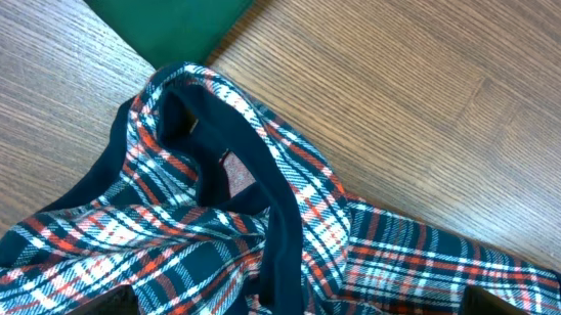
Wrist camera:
If this photo were cut into a left photo and a right photo, which one, right or left, would the plaid garment @ (388, 269) mostly fit into? right
If you ran np.fliplr on the photo, which side would the green garment @ (174, 30) appear on, right or left? right
If the photo were mistakenly rotated 180 degrees and then flipped top-to-bottom, which side of centre would the green garment @ (174, 30) be on, left or right? right
